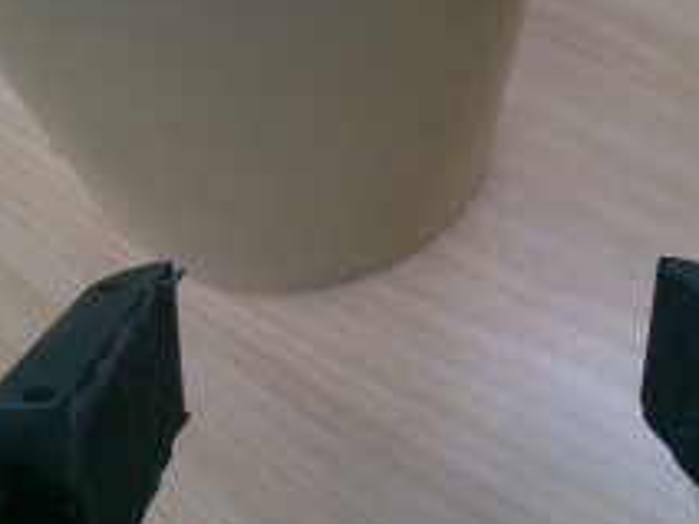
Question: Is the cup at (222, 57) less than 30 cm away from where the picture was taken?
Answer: Yes

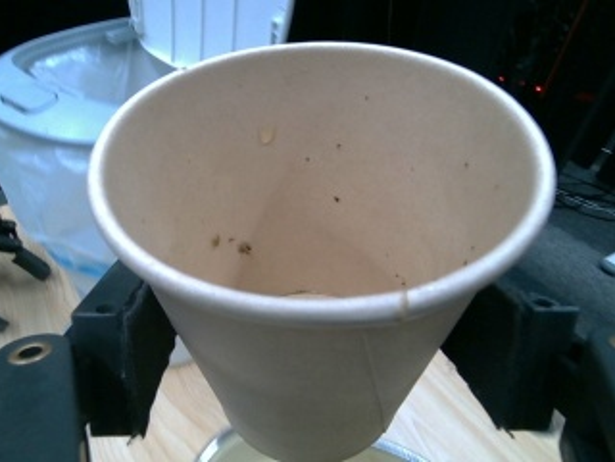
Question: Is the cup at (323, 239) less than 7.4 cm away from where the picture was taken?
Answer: No

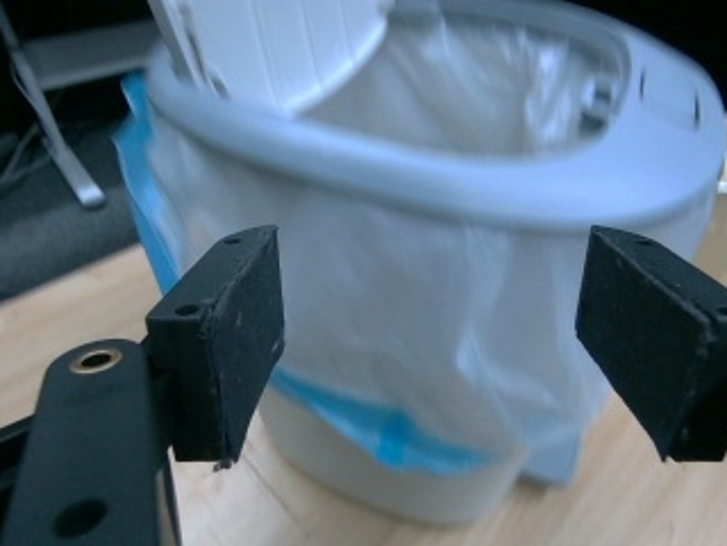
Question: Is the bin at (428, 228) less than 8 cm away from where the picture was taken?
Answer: No

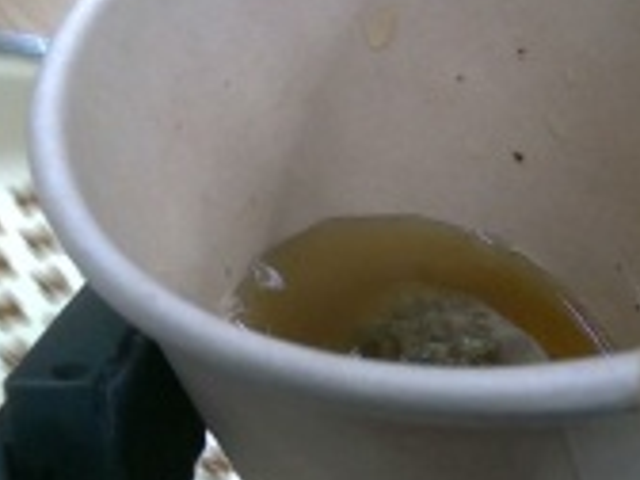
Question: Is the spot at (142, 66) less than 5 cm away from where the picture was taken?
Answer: No

